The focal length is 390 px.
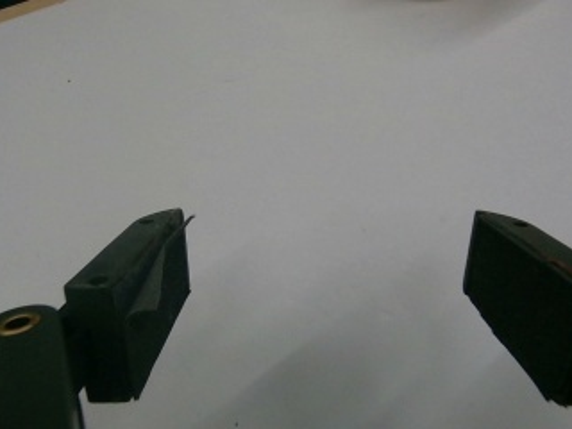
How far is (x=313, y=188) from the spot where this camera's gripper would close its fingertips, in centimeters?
6.4

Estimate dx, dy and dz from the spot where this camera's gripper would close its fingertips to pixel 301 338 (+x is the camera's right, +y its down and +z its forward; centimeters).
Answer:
(-0.6, 3.6, 1.9)

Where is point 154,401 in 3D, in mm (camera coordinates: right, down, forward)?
(-42, 59, 122)

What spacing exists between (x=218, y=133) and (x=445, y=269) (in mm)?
129

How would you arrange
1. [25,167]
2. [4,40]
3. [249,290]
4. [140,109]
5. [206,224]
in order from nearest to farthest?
[249,290] < [206,224] < [25,167] < [140,109] < [4,40]

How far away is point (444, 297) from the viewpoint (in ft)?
0.45

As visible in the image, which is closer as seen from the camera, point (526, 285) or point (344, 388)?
point (526, 285)

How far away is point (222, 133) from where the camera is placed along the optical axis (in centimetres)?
20.3

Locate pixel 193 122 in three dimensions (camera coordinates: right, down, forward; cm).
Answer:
(-5.0, -5.0, 21.1)

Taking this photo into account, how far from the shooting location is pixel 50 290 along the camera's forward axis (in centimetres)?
15.1

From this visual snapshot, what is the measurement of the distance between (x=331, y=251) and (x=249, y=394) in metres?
0.06

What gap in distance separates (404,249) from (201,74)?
16.7 centimetres

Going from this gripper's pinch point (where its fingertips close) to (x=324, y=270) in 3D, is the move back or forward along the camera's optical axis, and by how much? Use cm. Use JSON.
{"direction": "forward", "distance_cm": 3.5}

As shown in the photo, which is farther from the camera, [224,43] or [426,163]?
[224,43]

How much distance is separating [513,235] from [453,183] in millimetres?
91

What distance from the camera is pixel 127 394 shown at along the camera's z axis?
70 millimetres

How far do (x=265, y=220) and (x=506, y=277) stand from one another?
0.10 meters

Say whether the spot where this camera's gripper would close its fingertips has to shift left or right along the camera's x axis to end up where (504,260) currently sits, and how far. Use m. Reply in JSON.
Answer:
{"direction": "right", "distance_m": 0.037}

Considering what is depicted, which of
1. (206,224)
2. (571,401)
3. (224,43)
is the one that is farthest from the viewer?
(224,43)

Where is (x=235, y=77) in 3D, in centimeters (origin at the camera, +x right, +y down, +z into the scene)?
(-3.1, -8.3, 23.4)

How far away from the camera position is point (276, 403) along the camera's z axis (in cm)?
11.9

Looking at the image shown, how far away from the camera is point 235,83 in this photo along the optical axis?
0.23m

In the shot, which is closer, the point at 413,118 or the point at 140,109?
the point at 413,118

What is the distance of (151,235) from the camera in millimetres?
84

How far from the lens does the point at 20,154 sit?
204 millimetres

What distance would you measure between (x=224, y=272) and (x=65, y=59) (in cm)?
21.5

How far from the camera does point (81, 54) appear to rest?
26.8 cm
